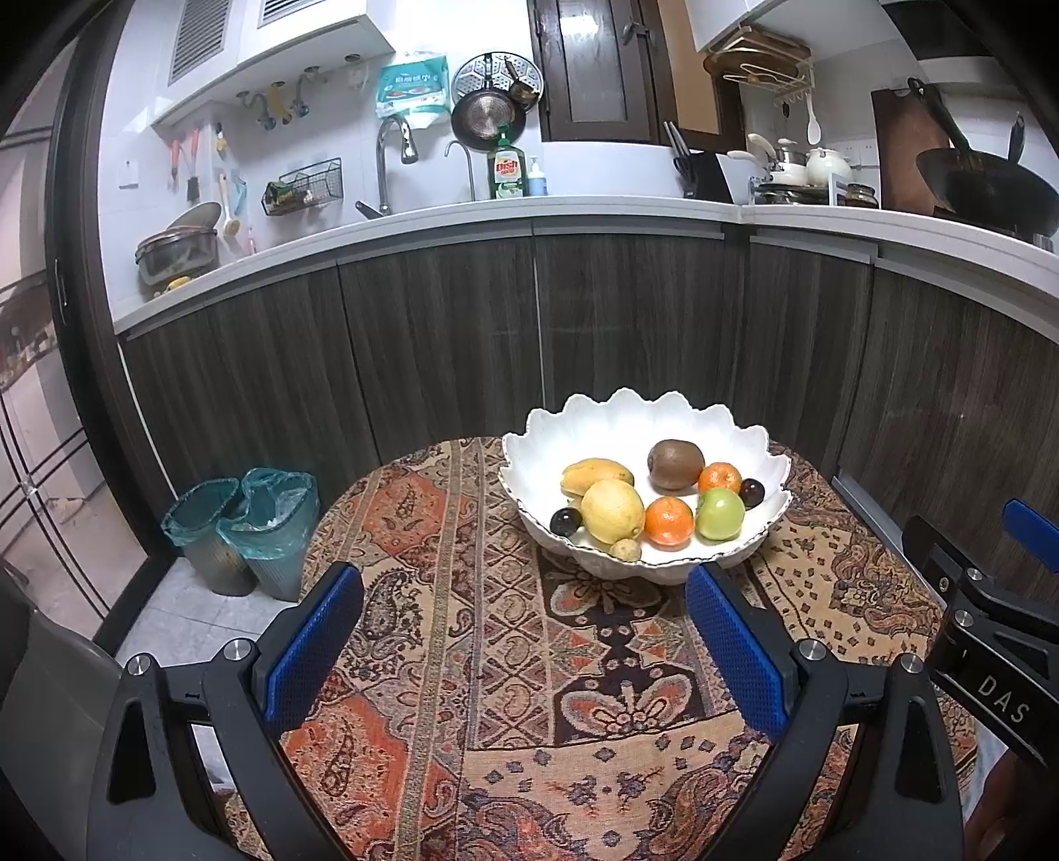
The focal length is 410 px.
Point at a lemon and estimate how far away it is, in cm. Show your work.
Location: (613, 510)
Opposite edges: (583, 519), (641, 502)
Apparent size = √((641 - 583)² + (519 - 502)²) = 60 px
Actual size ≈ 5.1 cm
Depth = focal length · actual size / apparent size = 410 · 5.1 / 60 = 34.9 cm
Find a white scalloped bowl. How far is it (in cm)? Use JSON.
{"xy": [596, 423], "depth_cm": 48.7}
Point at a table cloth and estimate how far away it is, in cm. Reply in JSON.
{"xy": [464, 630], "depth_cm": 29.2}
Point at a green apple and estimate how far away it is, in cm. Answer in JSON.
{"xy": [720, 514], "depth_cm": 32.5}
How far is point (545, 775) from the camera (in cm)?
18.8
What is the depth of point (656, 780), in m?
0.17
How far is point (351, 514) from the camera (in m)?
0.42
